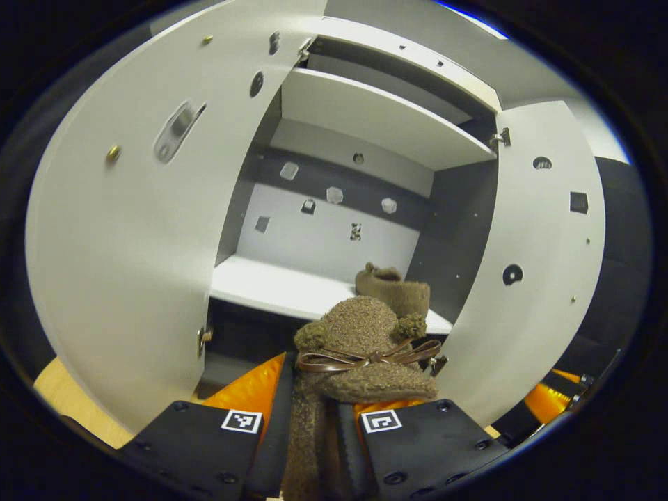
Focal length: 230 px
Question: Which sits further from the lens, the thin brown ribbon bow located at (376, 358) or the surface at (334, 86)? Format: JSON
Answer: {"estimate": "surface at (334, 86)"}

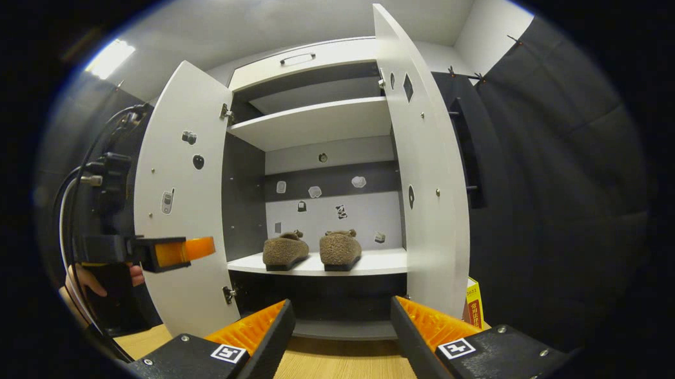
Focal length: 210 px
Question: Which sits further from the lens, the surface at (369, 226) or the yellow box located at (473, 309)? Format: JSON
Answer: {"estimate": "surface at (369, 226)"}

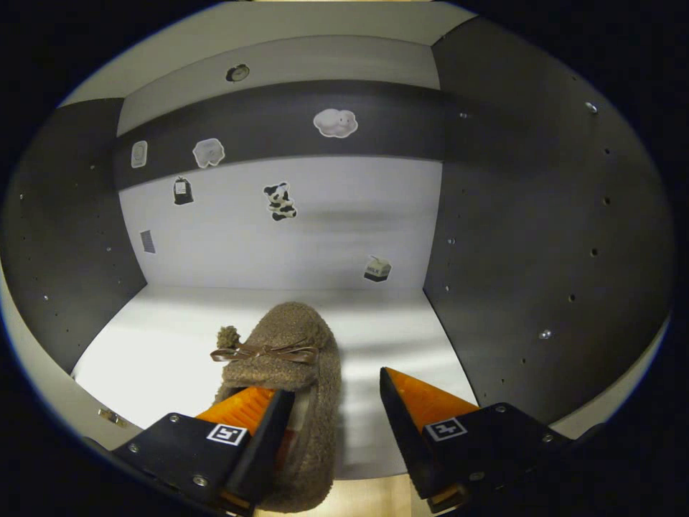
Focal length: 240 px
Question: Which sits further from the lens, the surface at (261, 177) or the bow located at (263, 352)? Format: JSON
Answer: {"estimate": "surface at (261, 177)"}

